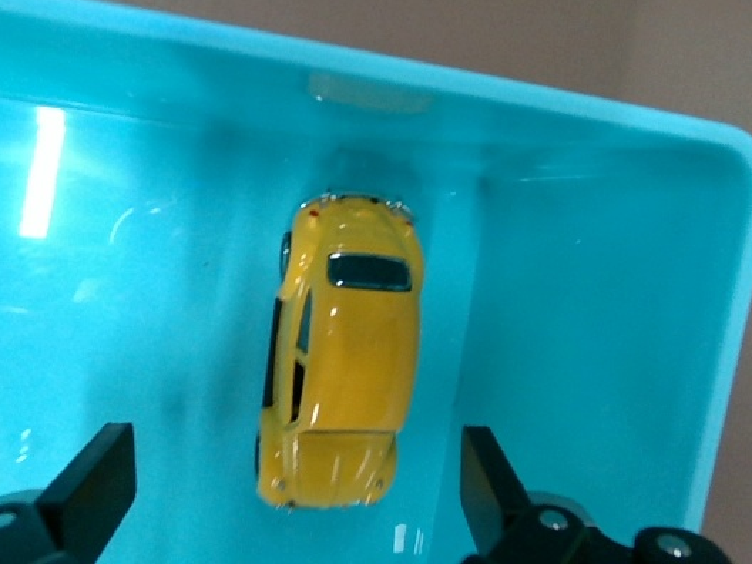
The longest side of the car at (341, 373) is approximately 92 millimeters.
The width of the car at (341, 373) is 44 millimeters.
